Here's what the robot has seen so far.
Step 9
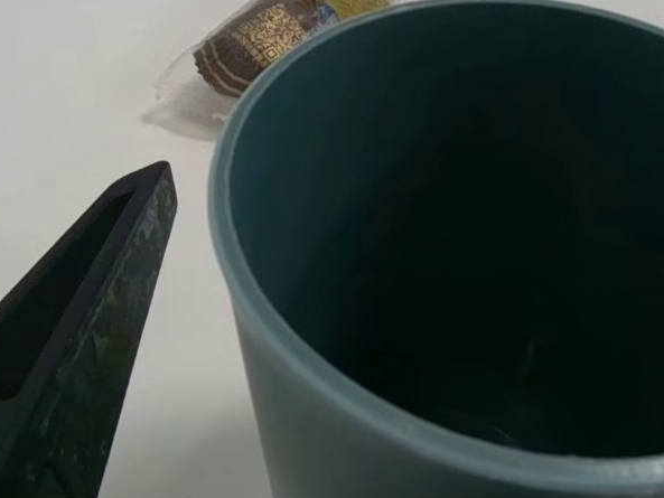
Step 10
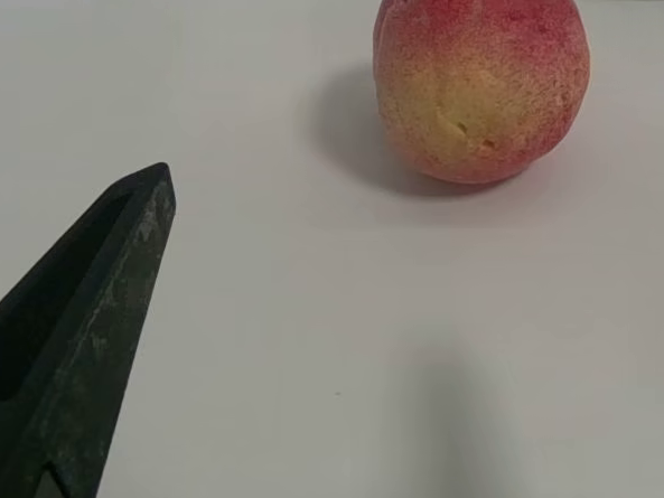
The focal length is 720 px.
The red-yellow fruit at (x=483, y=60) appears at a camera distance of 20.3cm.
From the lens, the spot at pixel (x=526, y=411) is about 19.0cm away.
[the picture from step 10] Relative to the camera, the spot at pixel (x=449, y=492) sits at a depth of 17.8cm.
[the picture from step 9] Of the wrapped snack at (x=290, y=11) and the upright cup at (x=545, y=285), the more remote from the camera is the wrapped snack.
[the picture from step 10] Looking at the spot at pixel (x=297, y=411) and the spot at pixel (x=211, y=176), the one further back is the spot at pixel (x=211, y=176).
